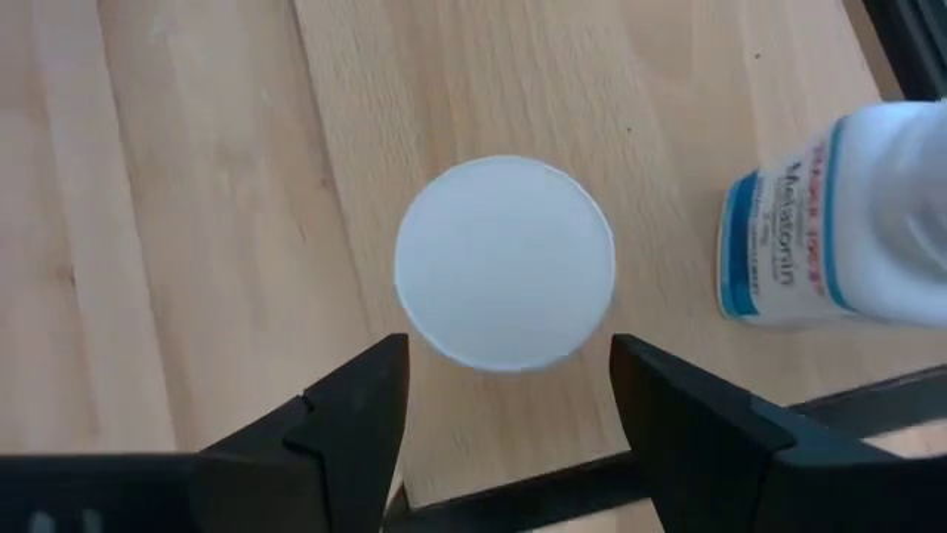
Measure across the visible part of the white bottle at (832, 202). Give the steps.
True size ~ 4.7 cm
Endpoints: (832, 126), (832, 319)
Size in the image = 319 - 126 = 193 px
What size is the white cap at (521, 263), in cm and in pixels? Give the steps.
True size ~ 4.5 cm
Endpoints: (395, 263), (614, 263)
Size in the image = 614 - 395 = 219 px
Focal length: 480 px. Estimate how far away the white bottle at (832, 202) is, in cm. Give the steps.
Distance from the camera = focal length * true size / size in the image = 480 * 4.7 / 193 = 11.7 cm
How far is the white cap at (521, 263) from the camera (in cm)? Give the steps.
Distance from the camera = focal length * true size / size in the image = 480 * 4.5 / 219 = 9.9 cm
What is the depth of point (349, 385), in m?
0.078
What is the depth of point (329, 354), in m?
0.307
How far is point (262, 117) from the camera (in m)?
0.331
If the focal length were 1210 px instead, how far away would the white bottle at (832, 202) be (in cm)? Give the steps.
Distance from the camera = focal length * true size / size in the image = 1210 * 4.7 / 193 = 29.5 cm
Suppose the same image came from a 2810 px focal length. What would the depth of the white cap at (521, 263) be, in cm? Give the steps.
Distance from the camera = focal length * true size / size in the image = 2810 * 4.5 / 219 = 57.7 cm
